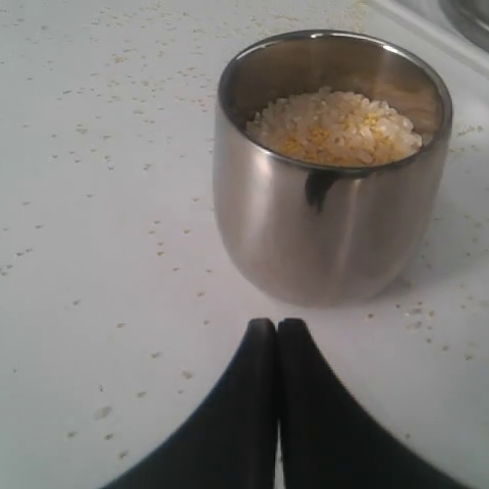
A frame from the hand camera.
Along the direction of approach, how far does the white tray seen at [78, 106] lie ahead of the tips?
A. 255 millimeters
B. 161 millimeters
B.

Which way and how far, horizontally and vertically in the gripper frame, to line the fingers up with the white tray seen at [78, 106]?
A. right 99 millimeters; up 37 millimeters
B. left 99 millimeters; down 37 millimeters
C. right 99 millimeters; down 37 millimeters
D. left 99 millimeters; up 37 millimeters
D.

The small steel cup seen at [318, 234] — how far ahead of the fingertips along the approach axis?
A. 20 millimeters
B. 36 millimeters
B.

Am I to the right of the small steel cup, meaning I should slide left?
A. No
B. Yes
A.

